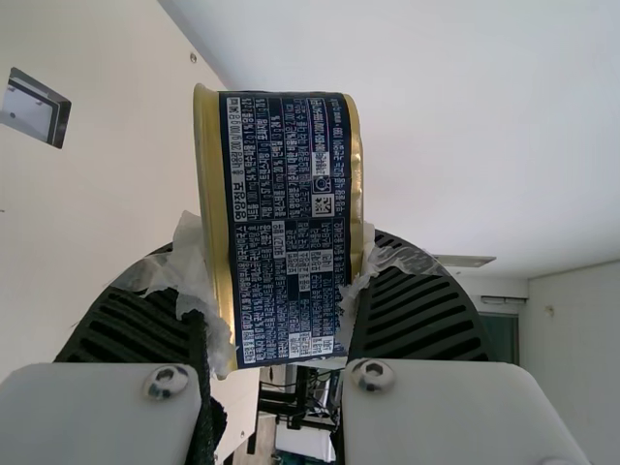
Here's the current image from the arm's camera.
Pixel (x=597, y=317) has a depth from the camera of 272cm.
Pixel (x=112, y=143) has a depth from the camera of 43cm.
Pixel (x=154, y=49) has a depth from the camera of 49cm.
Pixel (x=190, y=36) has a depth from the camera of 62cm.
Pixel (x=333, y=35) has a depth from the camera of 61cm.
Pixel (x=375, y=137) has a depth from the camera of 94cm.
